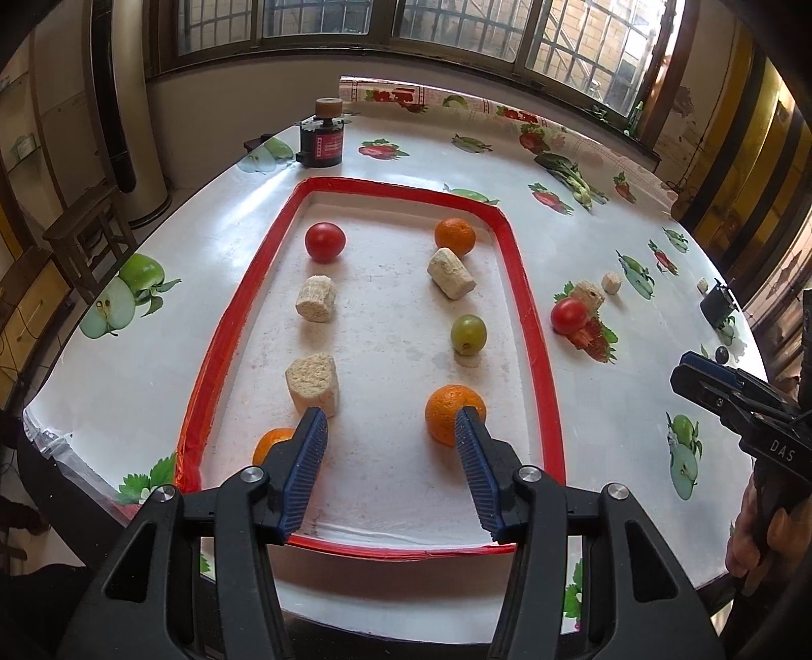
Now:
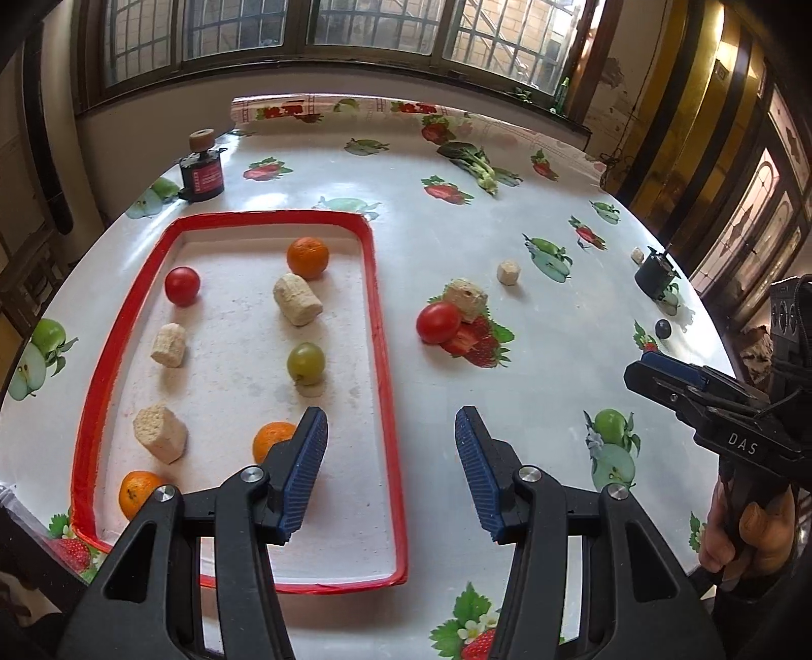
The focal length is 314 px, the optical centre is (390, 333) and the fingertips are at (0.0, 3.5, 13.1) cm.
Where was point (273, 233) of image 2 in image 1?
[410, 209]
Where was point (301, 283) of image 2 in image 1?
[457, 259]
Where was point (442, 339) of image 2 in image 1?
[570, 331]
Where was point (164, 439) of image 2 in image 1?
[329, 393]
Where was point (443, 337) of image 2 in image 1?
[571, 329]
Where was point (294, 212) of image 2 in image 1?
[432, 193]
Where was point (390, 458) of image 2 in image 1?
[550, 428]
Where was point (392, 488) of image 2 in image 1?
[551, 457]
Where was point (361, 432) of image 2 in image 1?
[513, 404]
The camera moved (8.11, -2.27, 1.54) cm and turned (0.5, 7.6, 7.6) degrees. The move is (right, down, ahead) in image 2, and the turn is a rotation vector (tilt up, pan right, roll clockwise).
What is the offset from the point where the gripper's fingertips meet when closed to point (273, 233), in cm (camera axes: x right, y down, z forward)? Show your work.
In image 1: (410, 209)
Lens distortion: too large to triangulate
Depth: about 29.0 cm
Right of the camera: about -11.7 cm
Down from the camera: about -10.1 cm
From the fingertips = (right, down, depth) - fingertips = (-11.7, -10.1, 29.0) - (0.0, 3.5, 13.1) = (-11.7, -13.6, 15.9) cm
Is that point where the fingertips would close? no
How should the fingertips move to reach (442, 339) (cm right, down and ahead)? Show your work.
In image 1: (570, 331)
Lens distortion: too large to triangulate
Depth: about 23.6 cm
Right of the camera = (x - centre x) * depth / focal length = (442 - 390) * 23.6 / 314 = 3.9 cm
Down from the camera = (y - centre y) * depth / focal length = (339 - 333) * 23.6 / 314 = 0.5 cm
From the fingertips = (right, down, depth) - fingertips = (3.9, 0.5, 23.6) - (0.0, 3.5, 13.1) = (3.9, -3.0, 10.5) cm
Is that point where the fingertips would close? no
